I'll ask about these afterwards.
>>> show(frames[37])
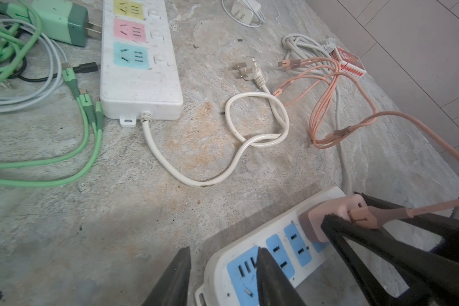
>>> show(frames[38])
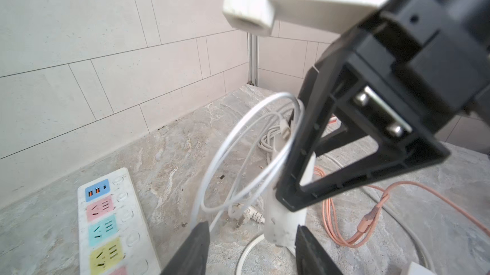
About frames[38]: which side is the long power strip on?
Left.
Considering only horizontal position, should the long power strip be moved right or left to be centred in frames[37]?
Right.
